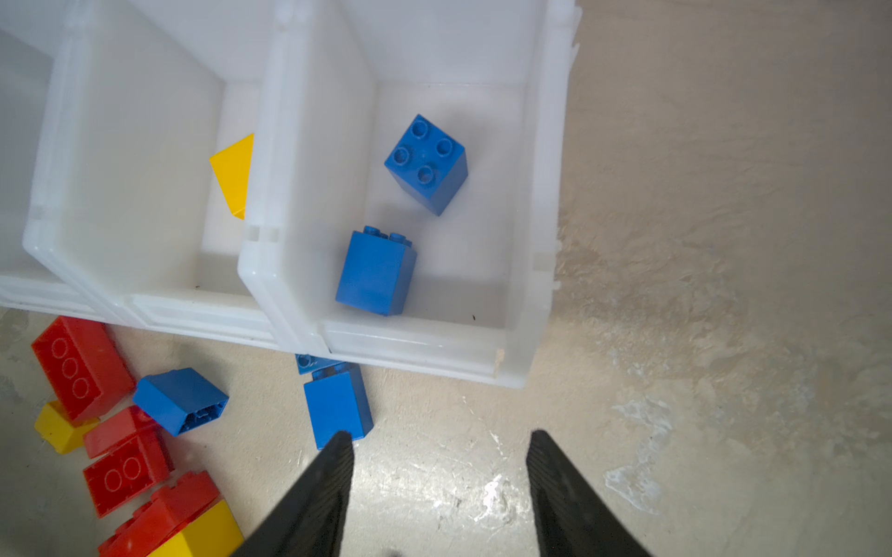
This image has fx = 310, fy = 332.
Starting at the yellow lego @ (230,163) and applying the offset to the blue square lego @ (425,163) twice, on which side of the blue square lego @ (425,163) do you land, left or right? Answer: Right
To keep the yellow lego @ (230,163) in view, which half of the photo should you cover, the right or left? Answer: Right
